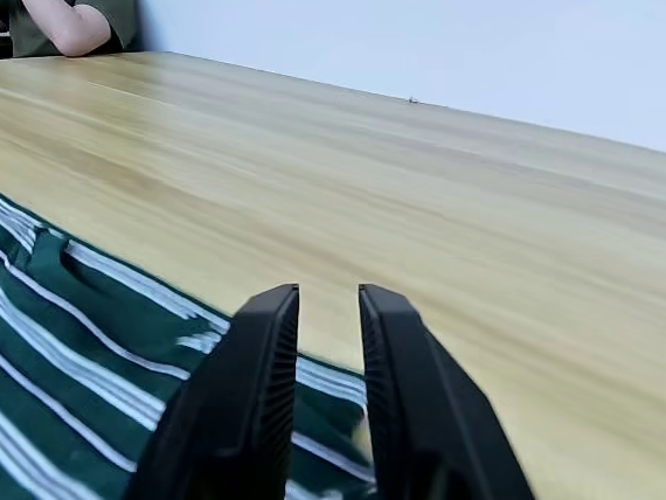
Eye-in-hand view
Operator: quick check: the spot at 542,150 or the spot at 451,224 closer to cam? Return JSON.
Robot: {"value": "spot at 451,224"}
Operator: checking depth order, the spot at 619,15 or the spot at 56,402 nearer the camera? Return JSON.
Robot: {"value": "spot at 56,402"}
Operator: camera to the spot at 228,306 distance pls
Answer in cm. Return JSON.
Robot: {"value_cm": 19.4}
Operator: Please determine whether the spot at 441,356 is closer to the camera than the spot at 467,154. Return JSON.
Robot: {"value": true}
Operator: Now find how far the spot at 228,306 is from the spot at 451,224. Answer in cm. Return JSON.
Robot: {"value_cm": 19.7}
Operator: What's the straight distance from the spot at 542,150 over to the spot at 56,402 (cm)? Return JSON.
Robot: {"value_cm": 57.2}
